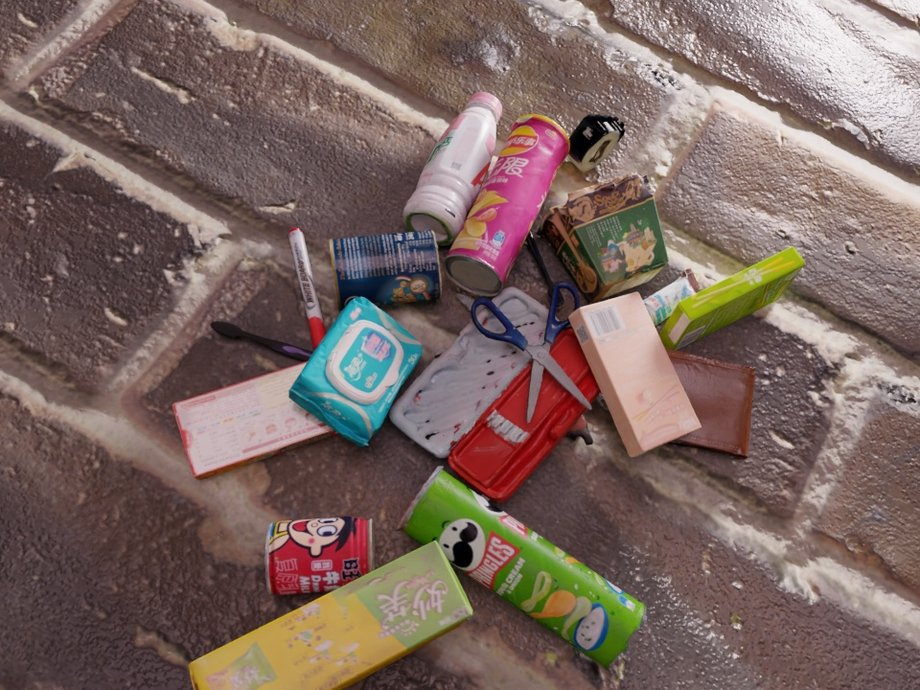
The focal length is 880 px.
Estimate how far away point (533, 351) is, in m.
0.89
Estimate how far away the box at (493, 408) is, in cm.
89.8
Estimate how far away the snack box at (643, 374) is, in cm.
89.0
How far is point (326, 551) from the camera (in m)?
0.77
